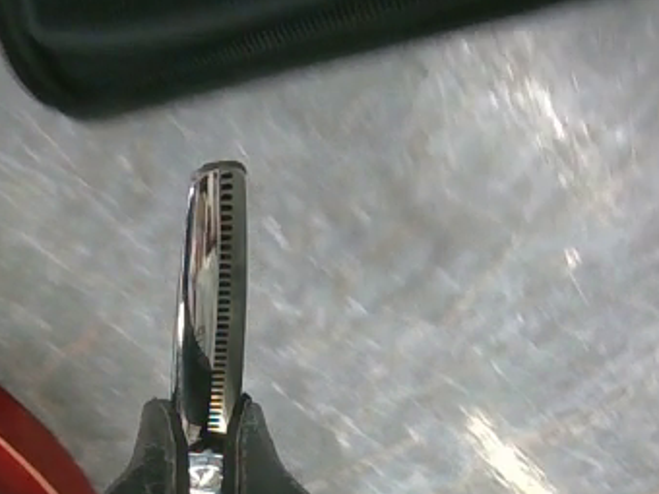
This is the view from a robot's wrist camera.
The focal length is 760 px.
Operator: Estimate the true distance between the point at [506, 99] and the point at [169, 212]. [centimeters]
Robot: approx. 12.2 cm
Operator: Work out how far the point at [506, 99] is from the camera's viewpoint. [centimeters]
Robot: approx. 21.8 cm
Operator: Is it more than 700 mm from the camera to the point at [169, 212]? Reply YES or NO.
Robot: NO
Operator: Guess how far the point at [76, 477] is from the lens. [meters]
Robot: approx. 0.388 m
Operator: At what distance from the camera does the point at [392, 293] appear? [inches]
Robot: approx. 10.5 in
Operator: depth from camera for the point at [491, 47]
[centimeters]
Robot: approx. 21.1 cm
